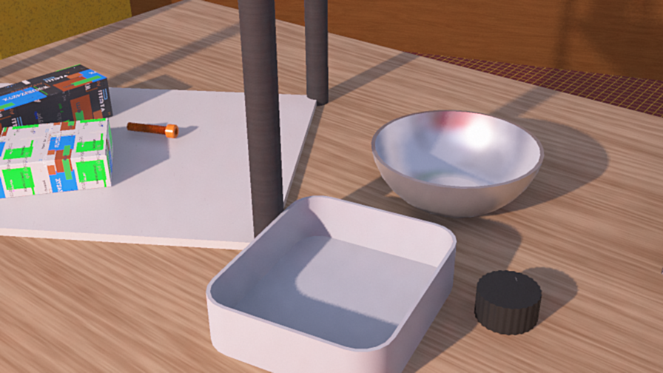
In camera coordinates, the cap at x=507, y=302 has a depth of 48.7cm.
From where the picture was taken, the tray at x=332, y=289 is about 52.8cm away.
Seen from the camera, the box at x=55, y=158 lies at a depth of 62.2cm.
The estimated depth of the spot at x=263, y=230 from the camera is 55.0cm.
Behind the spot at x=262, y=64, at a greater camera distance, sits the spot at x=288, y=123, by 25.1cm.
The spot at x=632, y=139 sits 72.0cm from the camera.
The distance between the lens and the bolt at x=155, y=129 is 71.2cm.
